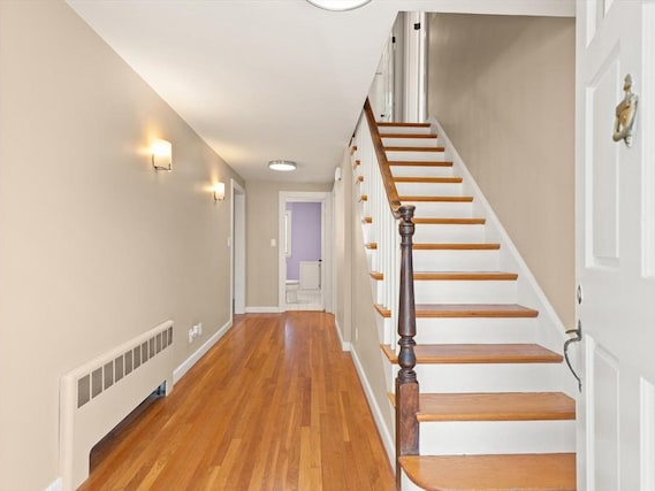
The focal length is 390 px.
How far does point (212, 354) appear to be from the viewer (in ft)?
13.3

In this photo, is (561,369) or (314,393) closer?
(561,369)

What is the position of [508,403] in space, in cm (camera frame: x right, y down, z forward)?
(81, 71, 177)

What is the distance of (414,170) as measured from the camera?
348 centimetres

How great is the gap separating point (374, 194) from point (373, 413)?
146 centimetres

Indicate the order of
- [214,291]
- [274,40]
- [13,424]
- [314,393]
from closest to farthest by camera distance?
[13,424] < [274,40] < [314,393] < [214,291]

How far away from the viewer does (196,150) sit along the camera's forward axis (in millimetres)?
3723

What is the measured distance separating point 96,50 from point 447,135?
3.00 meters

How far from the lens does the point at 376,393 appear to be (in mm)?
2473

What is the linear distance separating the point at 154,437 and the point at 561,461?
207 centimetres

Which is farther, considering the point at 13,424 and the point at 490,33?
the point at 490,33

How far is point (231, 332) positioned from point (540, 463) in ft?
13.2

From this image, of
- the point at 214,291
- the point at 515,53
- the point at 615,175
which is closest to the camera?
the point at 615,175

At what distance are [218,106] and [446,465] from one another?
2.73 meters

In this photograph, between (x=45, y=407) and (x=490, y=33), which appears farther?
(x=490, y=33)

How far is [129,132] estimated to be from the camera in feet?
7.77

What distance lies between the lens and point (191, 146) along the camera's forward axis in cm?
358

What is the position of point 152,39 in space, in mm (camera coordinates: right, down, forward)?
(-908, -1068, 2034)

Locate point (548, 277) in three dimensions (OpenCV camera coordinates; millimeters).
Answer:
(1180, 172, 2113)

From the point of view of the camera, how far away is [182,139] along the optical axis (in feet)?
10.9

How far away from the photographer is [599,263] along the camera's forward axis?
35.1 inches

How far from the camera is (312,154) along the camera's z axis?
4.62m

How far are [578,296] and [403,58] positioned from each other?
6.31 metres
